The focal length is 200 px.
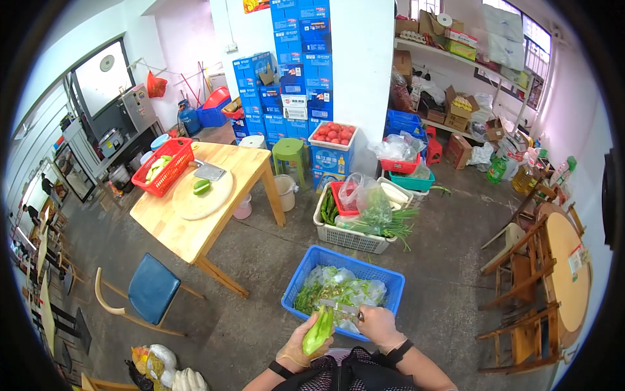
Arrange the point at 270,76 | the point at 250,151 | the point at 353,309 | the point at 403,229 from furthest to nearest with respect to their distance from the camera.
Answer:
the point at 270,76, the point at 403,229, the point at 250,151, the point at 353,309

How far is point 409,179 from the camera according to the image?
1.351 meters

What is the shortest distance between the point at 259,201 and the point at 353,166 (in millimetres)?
851

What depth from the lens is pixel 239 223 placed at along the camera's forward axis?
1.486m

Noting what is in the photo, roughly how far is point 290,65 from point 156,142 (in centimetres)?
146.5

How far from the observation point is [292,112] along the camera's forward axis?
146.0 cm

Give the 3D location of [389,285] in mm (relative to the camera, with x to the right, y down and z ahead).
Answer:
(478, 558, 1097)

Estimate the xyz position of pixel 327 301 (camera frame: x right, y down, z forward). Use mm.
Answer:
(32, 230, 391)

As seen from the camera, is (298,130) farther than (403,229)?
Yes

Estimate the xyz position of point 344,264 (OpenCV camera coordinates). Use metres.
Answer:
(0.190, 0.407, 1.126)

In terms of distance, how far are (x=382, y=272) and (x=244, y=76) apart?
1651 millimetres

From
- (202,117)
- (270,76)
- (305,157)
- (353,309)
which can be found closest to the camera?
(353,309)

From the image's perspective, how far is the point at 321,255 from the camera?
3.789ft

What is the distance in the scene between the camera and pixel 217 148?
110.1cm

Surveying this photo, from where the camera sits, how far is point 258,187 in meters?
1.709

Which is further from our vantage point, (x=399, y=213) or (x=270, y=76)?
(x=270, y=76)

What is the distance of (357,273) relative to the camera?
1140mm

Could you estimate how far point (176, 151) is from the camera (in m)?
1.028

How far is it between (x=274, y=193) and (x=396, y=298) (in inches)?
38.10

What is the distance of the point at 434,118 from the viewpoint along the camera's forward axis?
191.9 centimetres

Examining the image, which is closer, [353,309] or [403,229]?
[353,309]

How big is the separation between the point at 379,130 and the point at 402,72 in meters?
1.052

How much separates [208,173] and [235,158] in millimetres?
188
